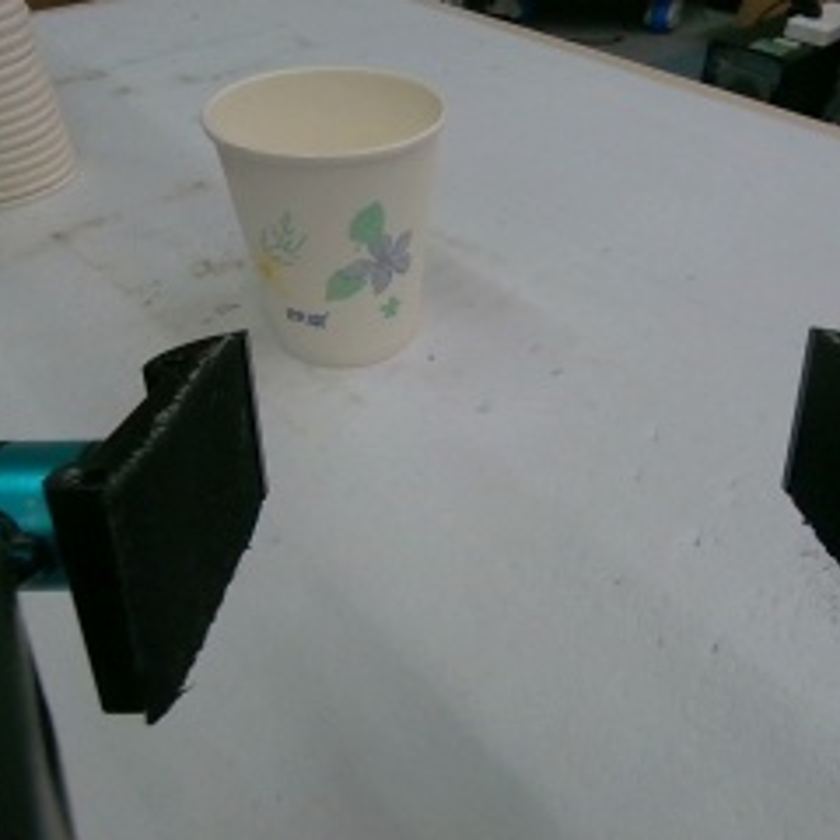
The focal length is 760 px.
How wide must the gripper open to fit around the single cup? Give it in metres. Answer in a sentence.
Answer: The single cup is roughly 0.058 m across.
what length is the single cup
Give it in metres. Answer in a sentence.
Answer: The true length of the single cup, not its pixel size, is 0.100 m.
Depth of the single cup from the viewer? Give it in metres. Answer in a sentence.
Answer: The single cup appears at a camera distance of 0.219 m.
